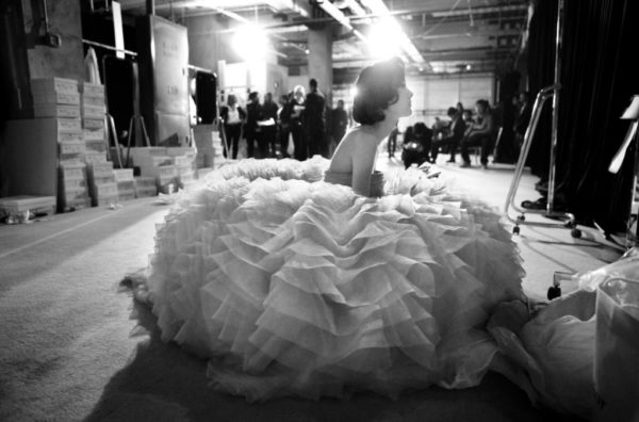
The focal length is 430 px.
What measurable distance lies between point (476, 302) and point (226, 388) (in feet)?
2.74

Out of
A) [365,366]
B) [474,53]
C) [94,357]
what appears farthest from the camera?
[474,53]

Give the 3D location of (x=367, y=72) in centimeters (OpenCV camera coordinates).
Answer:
(22, -63, 196)

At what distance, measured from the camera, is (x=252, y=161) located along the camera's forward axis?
2557 mm

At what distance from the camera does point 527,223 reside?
3502 millimetres

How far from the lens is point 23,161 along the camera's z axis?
181 inches

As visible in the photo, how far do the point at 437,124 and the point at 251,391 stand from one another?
1392cm

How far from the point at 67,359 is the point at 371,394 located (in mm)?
1041

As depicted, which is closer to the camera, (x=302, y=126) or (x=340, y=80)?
(x=302, y=126)

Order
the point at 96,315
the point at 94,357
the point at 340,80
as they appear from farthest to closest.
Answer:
the point at 340,80, the point at 96,315, the point at 94,357

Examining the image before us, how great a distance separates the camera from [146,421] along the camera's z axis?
45.4 inches

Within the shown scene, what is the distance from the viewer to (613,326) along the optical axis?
0.94 metres

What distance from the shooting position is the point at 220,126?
9.46m

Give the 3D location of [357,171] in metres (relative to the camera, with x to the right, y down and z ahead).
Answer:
(0.16, -0.17, 1.83)

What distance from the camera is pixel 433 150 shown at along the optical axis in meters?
10.5

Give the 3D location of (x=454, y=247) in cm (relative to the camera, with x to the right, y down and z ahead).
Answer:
(45, 12, 144)

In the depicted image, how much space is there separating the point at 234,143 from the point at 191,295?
28.6 feet

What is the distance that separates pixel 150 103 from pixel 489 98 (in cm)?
1756

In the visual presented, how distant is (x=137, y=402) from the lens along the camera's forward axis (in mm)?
1237

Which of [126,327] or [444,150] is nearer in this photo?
[126,327]

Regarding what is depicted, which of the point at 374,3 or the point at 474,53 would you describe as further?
the point at 474,53

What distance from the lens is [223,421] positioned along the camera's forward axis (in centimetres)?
114

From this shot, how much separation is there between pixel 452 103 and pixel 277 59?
8.79 meters
